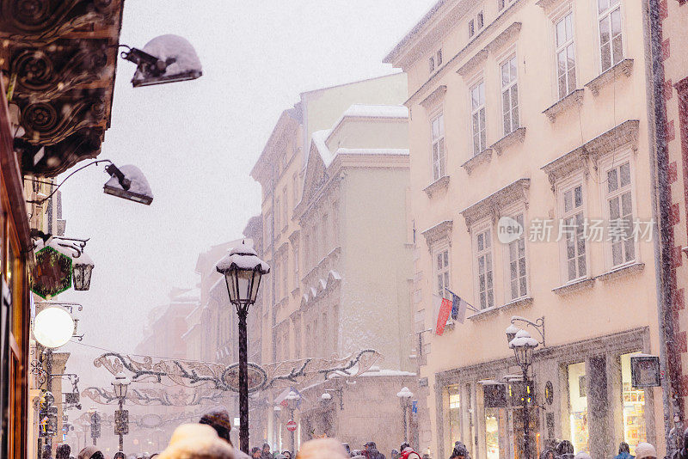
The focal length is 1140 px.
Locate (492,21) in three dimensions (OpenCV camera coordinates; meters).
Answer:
(3.35, -4.69, 25.80)

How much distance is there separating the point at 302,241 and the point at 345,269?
9.28 meters

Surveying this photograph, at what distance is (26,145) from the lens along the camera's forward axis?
8906mm

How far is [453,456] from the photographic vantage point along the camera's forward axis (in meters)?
12.8

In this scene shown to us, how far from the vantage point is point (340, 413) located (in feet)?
126

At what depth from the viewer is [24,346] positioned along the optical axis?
29.9 feet

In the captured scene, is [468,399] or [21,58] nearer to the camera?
[21,58]

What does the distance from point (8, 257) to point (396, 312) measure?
108 feet

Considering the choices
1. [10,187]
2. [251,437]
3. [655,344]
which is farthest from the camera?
[251,437]

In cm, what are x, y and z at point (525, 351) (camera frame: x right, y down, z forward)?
(310, 209, 1947)

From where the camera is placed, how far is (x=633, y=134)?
63.8ft

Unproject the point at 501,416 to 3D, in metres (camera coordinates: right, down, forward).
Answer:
(3.52, 4.17, 25.47)

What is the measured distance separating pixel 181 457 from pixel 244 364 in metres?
10.9

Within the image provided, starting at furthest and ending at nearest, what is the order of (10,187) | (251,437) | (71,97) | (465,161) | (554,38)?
(251,437)
(465,161)
(554,38)
(71,97)
(10,187)

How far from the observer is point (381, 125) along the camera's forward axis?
4053cm

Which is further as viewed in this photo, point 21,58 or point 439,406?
point 439,406

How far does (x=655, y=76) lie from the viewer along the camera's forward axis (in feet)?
61.8

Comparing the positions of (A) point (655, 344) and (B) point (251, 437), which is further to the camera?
(B) point (251, 437)

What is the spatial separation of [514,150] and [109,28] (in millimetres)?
17586

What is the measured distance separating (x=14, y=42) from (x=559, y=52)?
16947 mm

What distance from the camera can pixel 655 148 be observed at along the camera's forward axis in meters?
18.7

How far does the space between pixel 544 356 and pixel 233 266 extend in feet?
34.5

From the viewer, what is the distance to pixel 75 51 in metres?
7.94
